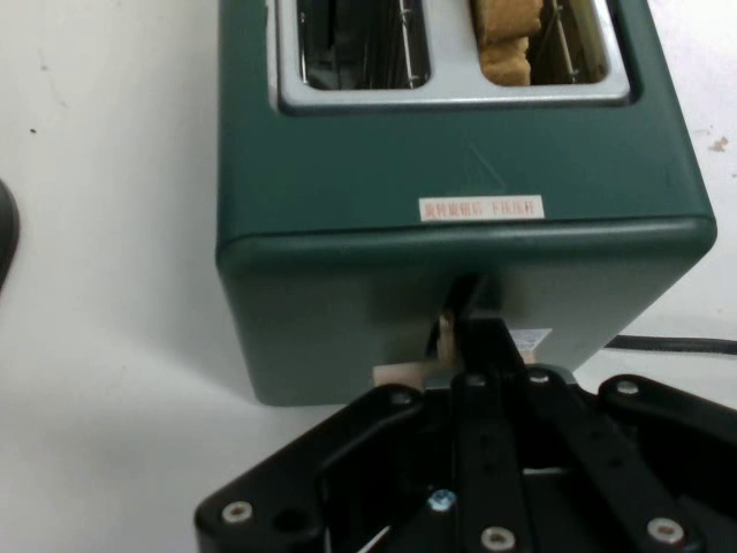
Q1. how far between the toaster at (x=462, y=151) and the bread at (x=510, y=45)
I need it in millimetres.
A1. They're about 36mm apart.

Q2. Please report the distance between the lens and the toaster at (x=462, y=151). I need it in millimetres.
A2. Approximately 170mm.

Q3. how far the spot at pixel (x=126, y=218) from the spot at pixel (x=61, y=128)
I need it in millimetres.
A3. They're about 63mm apart.

Q4. So how far away from us is the bread at (x=510, y=45) in this picture? I need it in millimetres.
A4. Looks like 184mm.

Q5. How much extra depth does the spot at pixel (x=44, y=123) have over the spot at pixel (x=169, y=516)? I need it in millimetres.
A5. The spot at pixel (x=44, y=123) is 72mm farther back.

Q6. How far is the spot at pixel (x=44, y=123) to the spot at pixel (x=27, y=460)? I need it in millimetres.
A6. About 166mm.

Q7. what is distance of the spot at pixel (x=27, y=460) to the camera
I need it in millimetres.
A7. The depth is 284mm.

